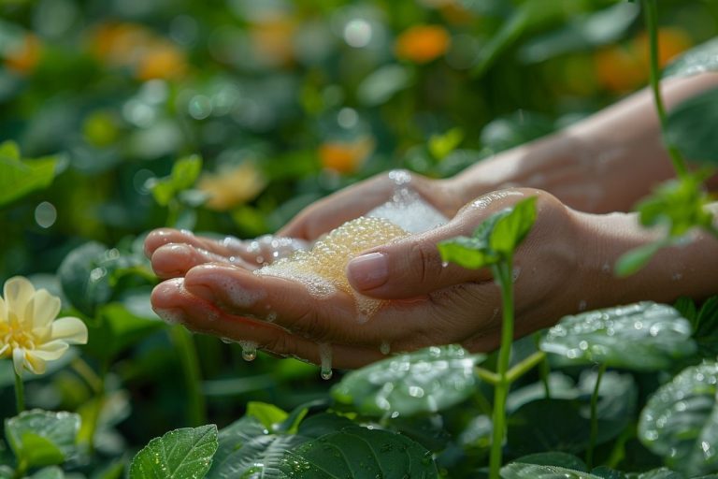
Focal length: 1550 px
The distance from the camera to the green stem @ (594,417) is 69.7 centimeters.
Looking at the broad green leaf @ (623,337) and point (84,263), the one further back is point (84,263).
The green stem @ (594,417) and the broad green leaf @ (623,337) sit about 10.3 centimeters from each other.
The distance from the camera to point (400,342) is 69.5 centimeters.
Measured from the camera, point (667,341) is 59.6 centimeters away.
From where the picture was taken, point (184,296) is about 66.6 centimeters away.
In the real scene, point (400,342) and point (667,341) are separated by 14.1 centimeters, point to point.
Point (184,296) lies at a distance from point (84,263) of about 12.7 centimeters.
